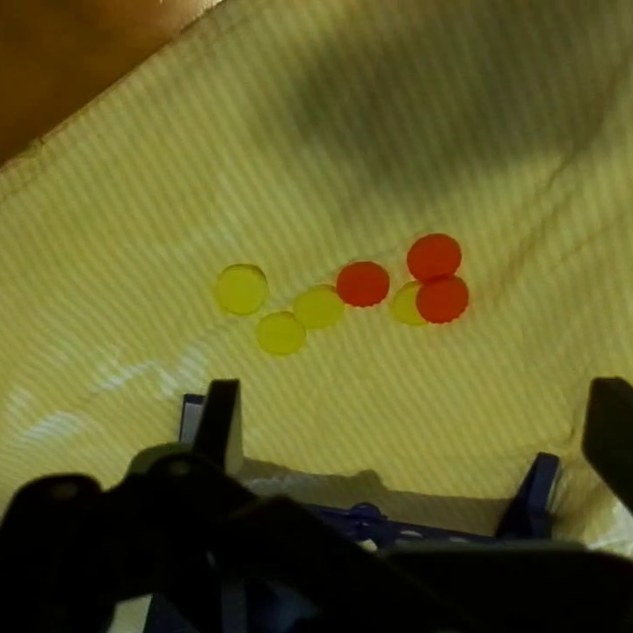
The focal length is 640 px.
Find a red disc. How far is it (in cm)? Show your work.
Pixel: (443, 298)
Opposite edges: (416, 305), (468, 295)
Apparent size = sqrt((468 - 416)^2 + (305 - 295)^2) = 53 px
True size: about 3.1 cm
Depth = focal length * true size / apparent size = 640 * 3.1 / 53 = 37.4 cm
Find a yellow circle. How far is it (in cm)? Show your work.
Pixel: (242, 289)
Opposite edges: (213, 290), (269, 290)
Apparent size = 269 - 213 = 56 px
True size: about 3.4 cm
Depth = focal length * true size / apparent size = 640 * 3.4 / 56 = 38.9 cm
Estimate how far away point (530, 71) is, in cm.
32.1
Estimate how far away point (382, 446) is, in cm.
46.0
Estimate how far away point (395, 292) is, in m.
0.395
